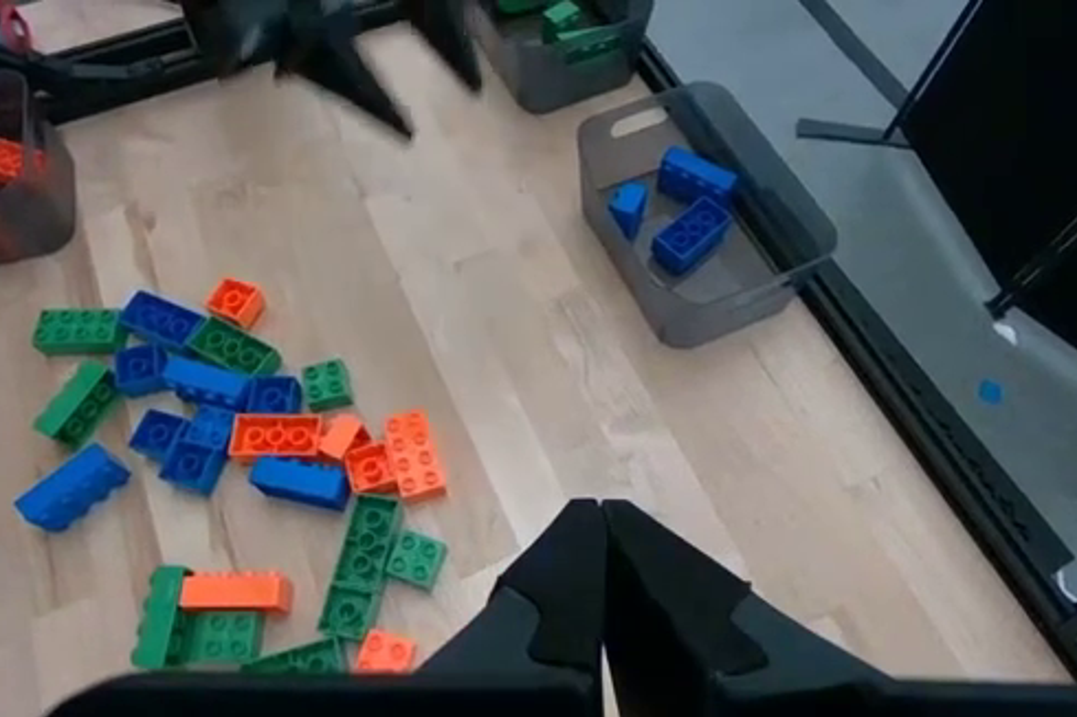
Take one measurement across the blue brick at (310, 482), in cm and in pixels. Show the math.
Physical size ~ 7.1 cm
Opposite edges: (251, 470), (348, 491)
Size in pixels = sqrt((348 - 251)**2 + (491 - 470)**2) = 99 px
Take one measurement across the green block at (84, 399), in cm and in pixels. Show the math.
Physical size ~ 6.1 cm
Opposite edges: (53, 438), (109, 370)
Size in pixels = sqrt((109 - 53)**2 + (438 - 370)**2) = 88 px
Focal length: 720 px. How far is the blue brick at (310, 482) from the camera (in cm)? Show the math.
Depth = focal length * physical size / size in pixels = 720 * 7.1 / 99 = 51.6 cm
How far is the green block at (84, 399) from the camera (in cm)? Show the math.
Depth = focal length * physical size / size in pixels = 720 * 6.1 / 88 = 49.9 cm
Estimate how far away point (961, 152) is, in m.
1.57
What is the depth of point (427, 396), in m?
0.56
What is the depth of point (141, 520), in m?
0.51
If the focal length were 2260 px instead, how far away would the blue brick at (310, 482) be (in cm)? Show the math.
Depth = focal length * physical size / size in pixels = 2260 * 7.1 / 99 = 162.1 cm
